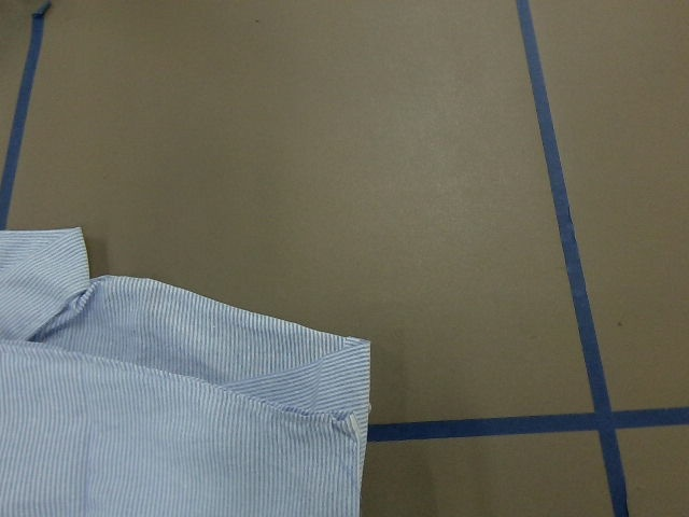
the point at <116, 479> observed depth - 29.1 cm
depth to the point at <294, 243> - 33.8 cm
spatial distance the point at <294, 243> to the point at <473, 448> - 17.0 cm
